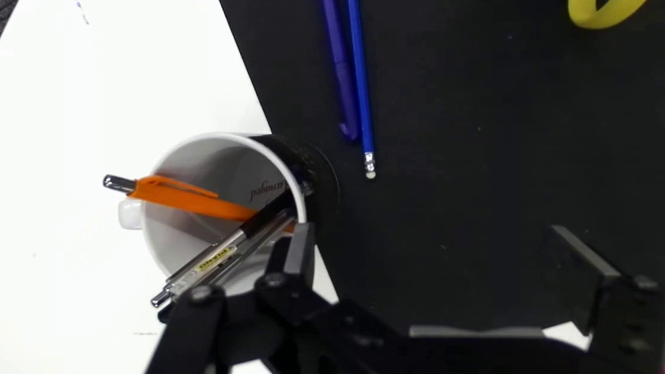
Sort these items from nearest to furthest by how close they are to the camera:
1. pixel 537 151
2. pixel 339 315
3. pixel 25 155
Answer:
pixel 339 315, pixel 537 151, pixel 25 155

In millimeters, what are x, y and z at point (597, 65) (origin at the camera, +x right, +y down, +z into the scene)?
(170, -77, 257)

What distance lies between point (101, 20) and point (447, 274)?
12.52 inches

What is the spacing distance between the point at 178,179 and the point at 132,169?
122mm

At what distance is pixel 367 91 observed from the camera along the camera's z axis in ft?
0.928

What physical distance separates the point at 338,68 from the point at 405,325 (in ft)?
0.622

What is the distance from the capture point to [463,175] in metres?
0.278

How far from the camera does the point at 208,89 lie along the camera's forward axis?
0.304 m

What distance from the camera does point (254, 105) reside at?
30.0 cm

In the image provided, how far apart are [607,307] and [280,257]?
9.1 cm

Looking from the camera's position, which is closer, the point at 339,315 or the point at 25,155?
the point at 339,315

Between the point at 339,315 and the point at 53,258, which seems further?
the point at 53,258

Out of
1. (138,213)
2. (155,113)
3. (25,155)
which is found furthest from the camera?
(25,155)

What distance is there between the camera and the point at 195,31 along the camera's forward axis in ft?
0.990

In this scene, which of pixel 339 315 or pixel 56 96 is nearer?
pixel 339 315

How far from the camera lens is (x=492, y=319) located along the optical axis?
0.286 meters

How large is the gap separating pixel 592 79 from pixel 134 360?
1.312 feet

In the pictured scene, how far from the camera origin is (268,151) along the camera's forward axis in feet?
0.641

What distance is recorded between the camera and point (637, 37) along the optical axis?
0.251m

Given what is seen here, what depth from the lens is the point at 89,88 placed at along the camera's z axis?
0.321m

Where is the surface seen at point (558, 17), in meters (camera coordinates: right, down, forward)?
(0.145, -0.108, 0.258)

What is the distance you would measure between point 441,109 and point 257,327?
0.213 meters

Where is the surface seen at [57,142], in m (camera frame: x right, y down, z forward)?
(-0.218, -0.035, 0.330)
